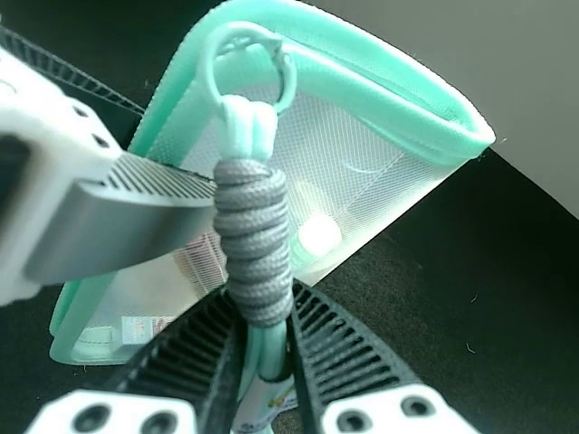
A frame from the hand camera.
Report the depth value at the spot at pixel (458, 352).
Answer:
Roughly 32.1 cm.
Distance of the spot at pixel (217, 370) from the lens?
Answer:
That's 9.1 cm.
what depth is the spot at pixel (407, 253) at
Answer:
Somewhere near 35.4 cm.
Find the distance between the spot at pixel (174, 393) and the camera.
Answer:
Estimated at 8.3 cm.
